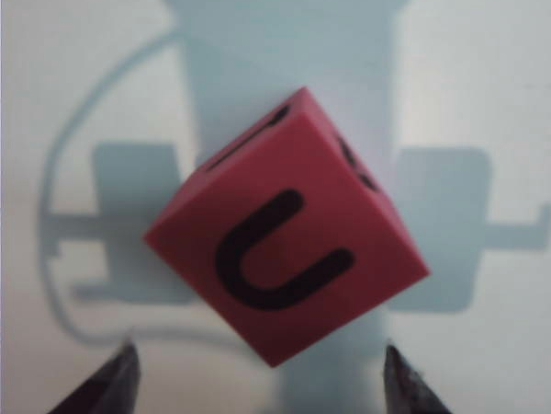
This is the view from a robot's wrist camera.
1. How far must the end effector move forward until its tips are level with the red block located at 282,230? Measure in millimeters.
Moving straight along its axis, the tool tip reaches the level of the red block located at 282,230 after 19 mm.
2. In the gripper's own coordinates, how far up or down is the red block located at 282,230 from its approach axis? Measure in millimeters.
For the arm to point straight at the red block located at 282,230, its up/down shift in the gripper frame is 21 mm up.
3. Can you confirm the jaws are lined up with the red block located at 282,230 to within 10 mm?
No.
